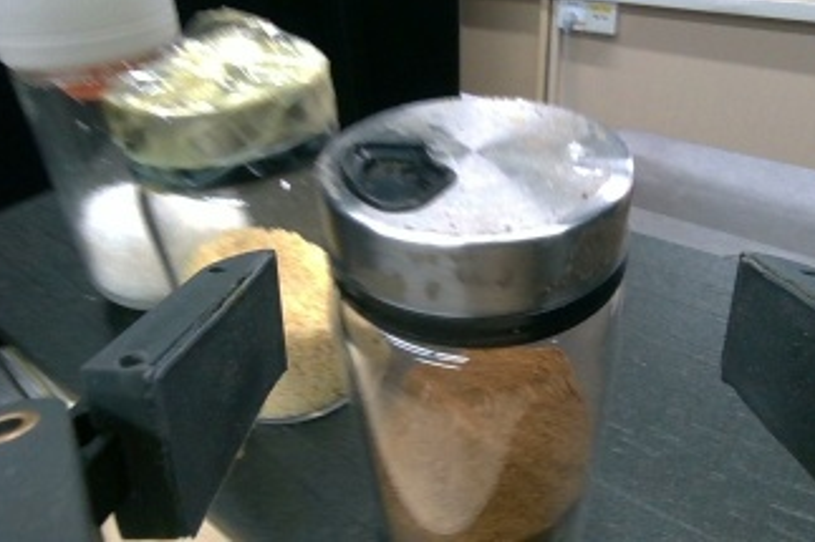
> what depth is the metal shaker lid at
A) 123 mm B) 174 mm C) 87 mm
C
> Width across the metal shaker lid, please.
A) 30 mm B) 47 mm
B
